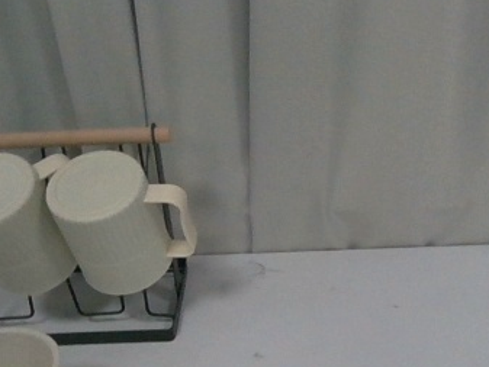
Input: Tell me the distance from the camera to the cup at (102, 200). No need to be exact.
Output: Approximately 42cm
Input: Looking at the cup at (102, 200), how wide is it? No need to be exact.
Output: Approximately 9cm
